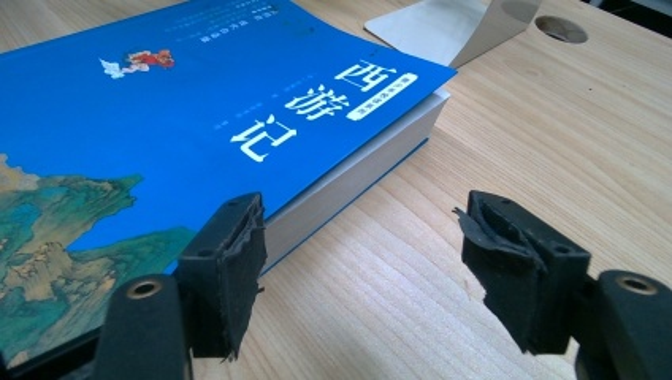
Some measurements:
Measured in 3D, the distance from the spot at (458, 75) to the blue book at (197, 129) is 0.196 m.
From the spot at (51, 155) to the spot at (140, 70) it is 0.062 m.
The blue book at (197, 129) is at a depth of 0.151 m.
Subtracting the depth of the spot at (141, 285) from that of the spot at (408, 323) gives 0.081 m.
